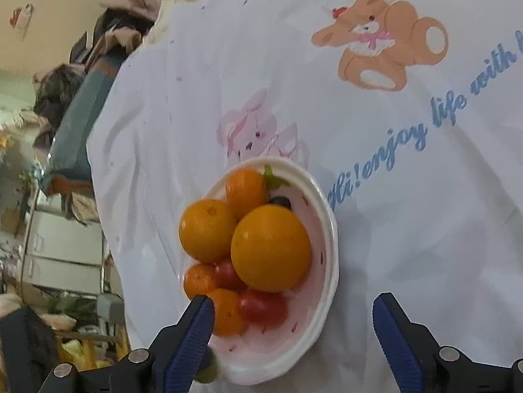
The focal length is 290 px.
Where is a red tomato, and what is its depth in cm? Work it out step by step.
Position in the image: (262, 309)
Edges: (238, 305), (288, 312)
Apparent size = √((288 − 238)² + (312 − 305)²) = 50 px
Real size ≈ 3.9 cm
Distance from the camera = focal length × real size / apparent size = 290 × 3.9 / 50 = 22.6 cm
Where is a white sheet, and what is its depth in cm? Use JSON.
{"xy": [519, 229], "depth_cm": 11.9}
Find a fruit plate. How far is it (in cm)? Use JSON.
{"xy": [259, 355], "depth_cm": 21.6}
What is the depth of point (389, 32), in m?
0.192
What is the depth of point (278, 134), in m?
0.257
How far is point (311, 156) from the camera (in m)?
0.225
